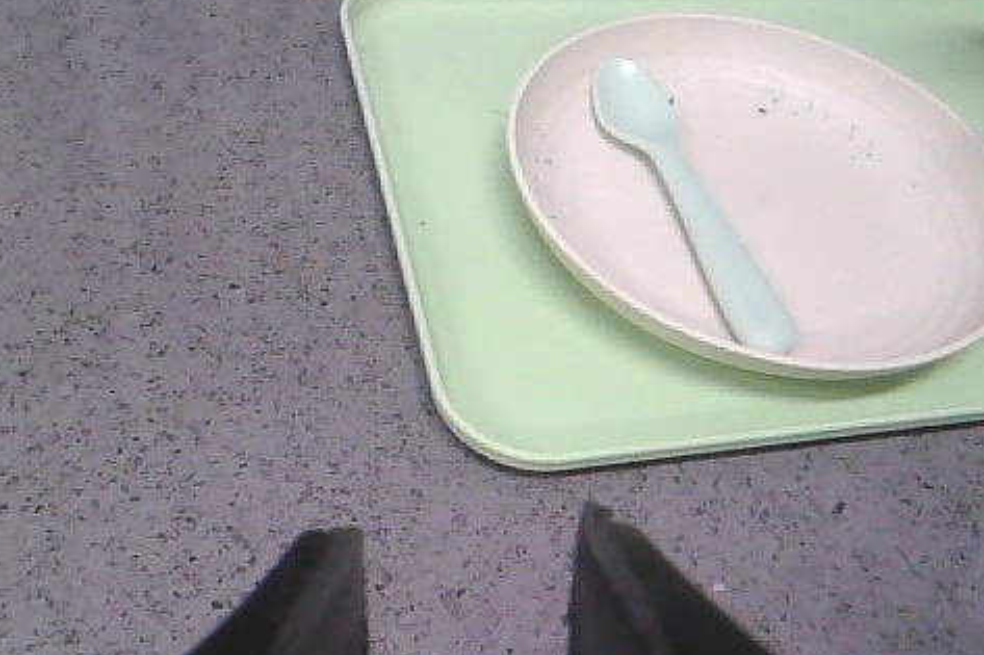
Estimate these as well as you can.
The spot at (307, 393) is 0.000 metres above the work surface.
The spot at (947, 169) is 0.019 metres above the work surface.
